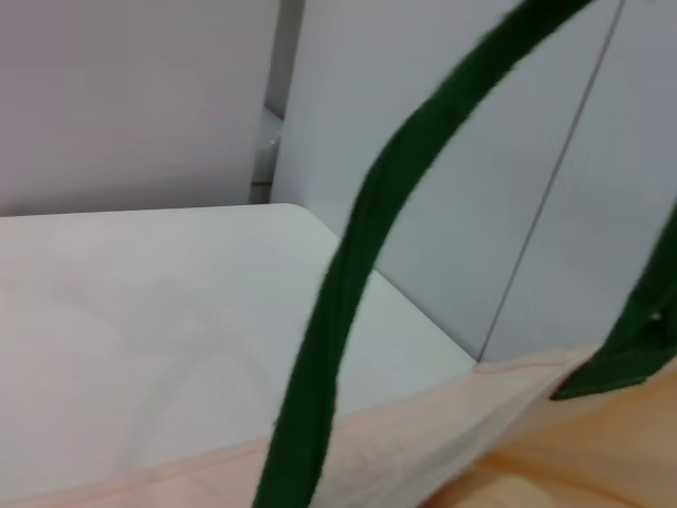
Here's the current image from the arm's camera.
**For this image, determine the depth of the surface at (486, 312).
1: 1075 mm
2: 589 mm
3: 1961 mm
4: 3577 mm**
2

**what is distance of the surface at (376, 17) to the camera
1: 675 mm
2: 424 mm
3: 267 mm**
1

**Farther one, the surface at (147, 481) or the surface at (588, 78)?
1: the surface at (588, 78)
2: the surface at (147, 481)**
1

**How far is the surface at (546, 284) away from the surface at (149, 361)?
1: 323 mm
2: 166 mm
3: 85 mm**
1

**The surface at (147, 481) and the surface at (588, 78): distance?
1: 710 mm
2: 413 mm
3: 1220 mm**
2

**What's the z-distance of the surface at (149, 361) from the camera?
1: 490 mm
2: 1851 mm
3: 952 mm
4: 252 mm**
1

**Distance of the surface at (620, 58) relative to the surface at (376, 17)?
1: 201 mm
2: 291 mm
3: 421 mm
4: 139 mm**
2

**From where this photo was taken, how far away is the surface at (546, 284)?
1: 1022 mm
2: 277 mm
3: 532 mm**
3

